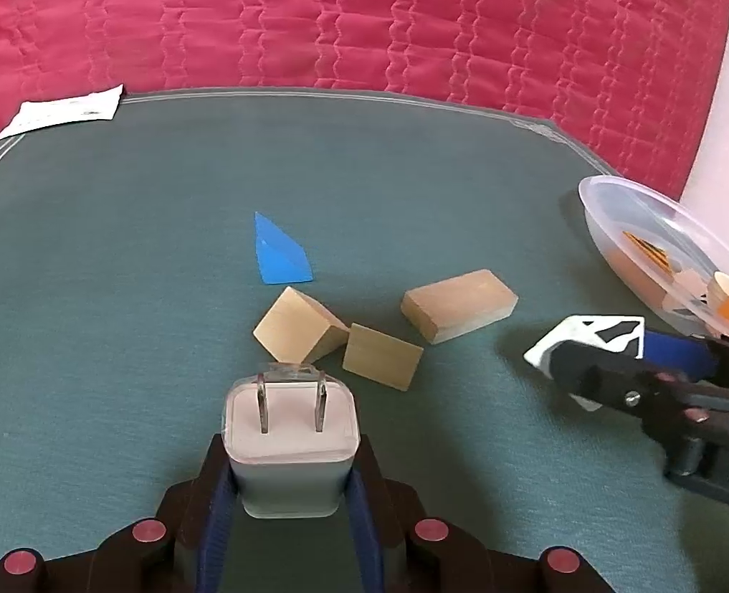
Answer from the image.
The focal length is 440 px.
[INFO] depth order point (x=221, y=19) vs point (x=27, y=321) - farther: point (x=221, y=19)
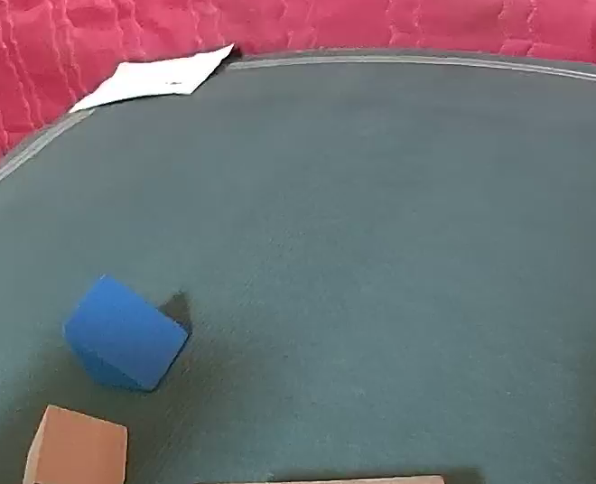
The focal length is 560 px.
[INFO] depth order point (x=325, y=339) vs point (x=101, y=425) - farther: point (x=325, y=339)
